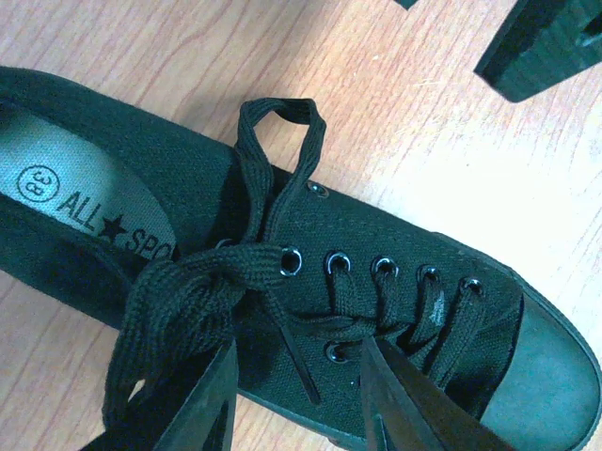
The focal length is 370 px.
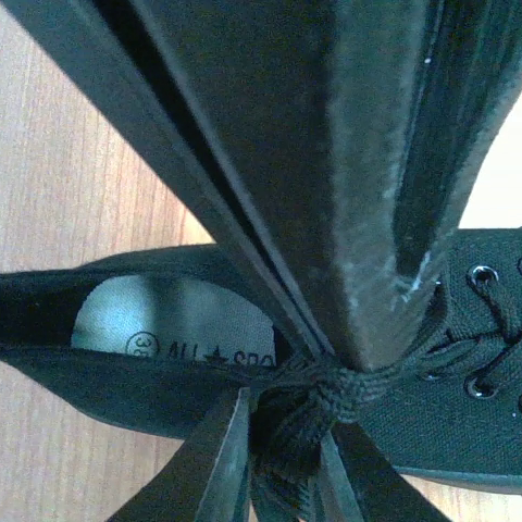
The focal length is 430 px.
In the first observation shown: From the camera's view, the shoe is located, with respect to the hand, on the left.
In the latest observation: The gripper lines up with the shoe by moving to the right.
